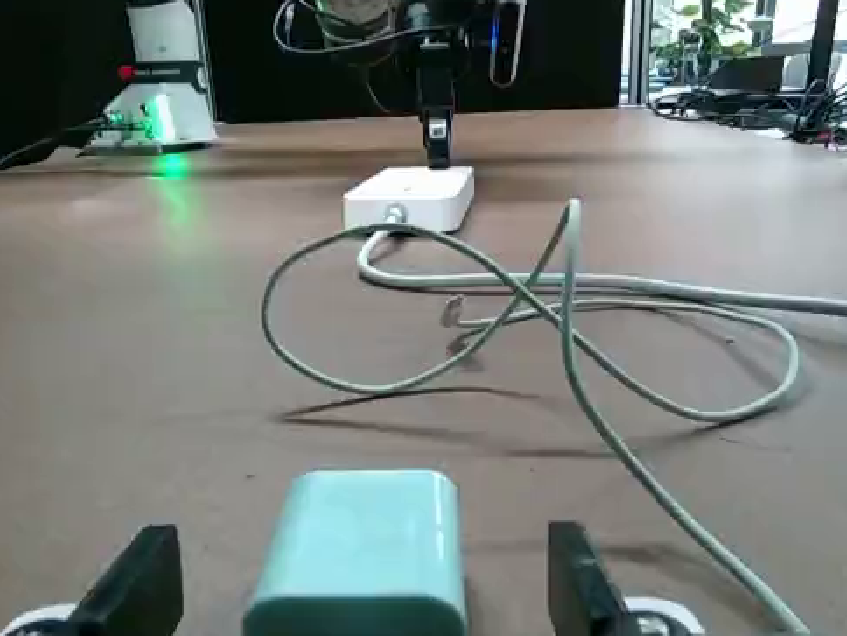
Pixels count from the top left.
In 3D, how far are the fingertips from the teal phone charger located at (x=359, y=577) in inches? A rough figure will do.
Answer:
1 inch
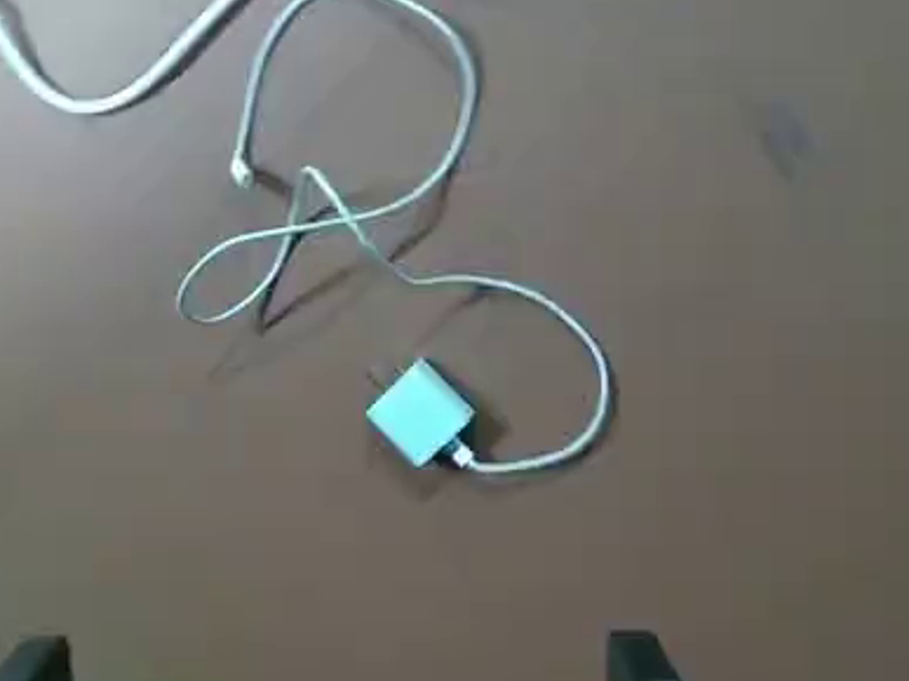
In 3D, how far are the fingertips from the charger located at (x=419, y=416)?
A) 8 inches
B) 13 inches
Answer:
B)
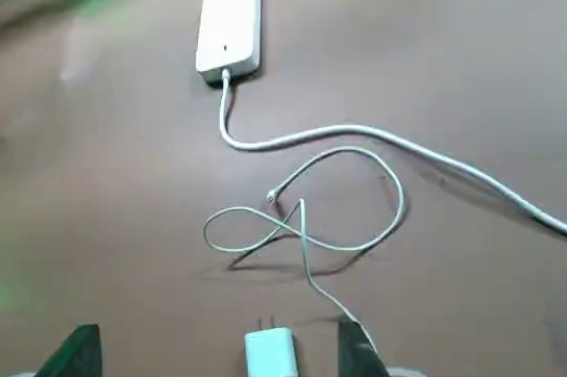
In 3D, how far are the fingertips from the small connector located at (x=272, y=196)?
A) 26 inches
B) 12 inches
Answer:
B)
